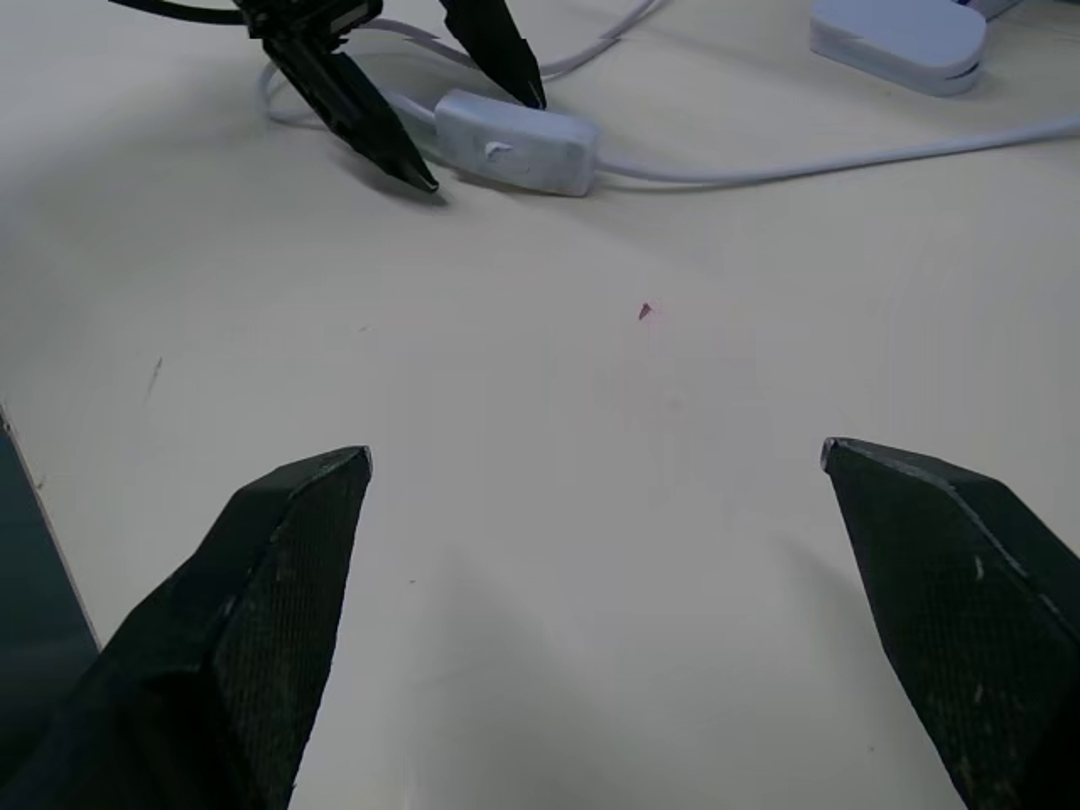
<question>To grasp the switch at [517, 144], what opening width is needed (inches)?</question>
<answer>1.1 in</answer>
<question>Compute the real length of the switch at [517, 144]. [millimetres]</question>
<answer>63 mm</answer>
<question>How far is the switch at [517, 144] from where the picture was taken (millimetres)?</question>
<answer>244 mm</answer>
